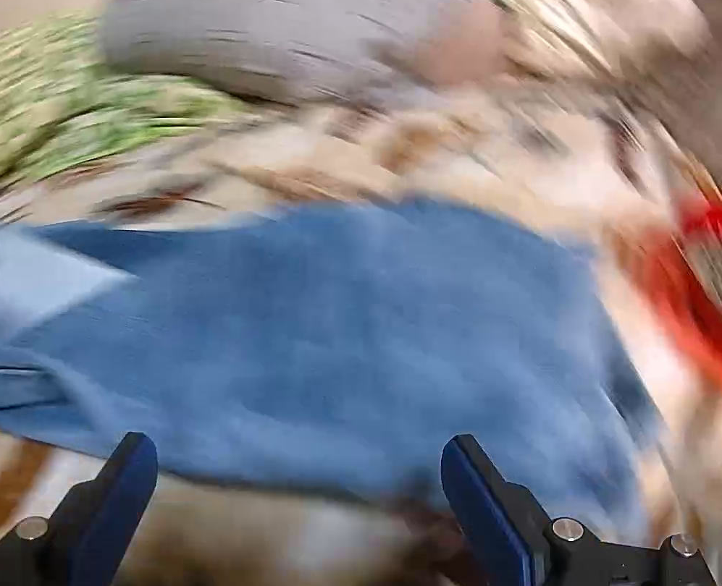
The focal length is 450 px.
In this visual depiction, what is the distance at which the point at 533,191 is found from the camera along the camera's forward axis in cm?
38.3

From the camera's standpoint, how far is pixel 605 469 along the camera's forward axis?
16.6cm

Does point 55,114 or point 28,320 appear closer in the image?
point 28,320

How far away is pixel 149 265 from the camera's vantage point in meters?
0.249

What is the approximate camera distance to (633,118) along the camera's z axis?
1.731 ft

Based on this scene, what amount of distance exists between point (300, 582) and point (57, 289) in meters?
0.218

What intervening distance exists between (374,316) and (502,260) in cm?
8.1

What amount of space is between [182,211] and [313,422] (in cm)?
28.5

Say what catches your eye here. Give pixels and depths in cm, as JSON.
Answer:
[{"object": "leaf-print bed cover", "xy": [258, 560], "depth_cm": 16.2}]

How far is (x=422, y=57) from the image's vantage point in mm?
610

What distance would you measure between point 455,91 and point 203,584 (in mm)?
678

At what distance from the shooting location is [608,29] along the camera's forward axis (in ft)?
1.804

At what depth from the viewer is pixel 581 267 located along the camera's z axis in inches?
9.59

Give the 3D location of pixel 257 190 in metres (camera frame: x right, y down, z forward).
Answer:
(-0.097, -0.098, 0.410)

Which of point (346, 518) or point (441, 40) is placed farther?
point (441, 40)

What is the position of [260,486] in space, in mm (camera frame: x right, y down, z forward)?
(-44, 88, 186)

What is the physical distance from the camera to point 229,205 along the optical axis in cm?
39.3

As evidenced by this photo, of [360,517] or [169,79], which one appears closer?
[360,517]
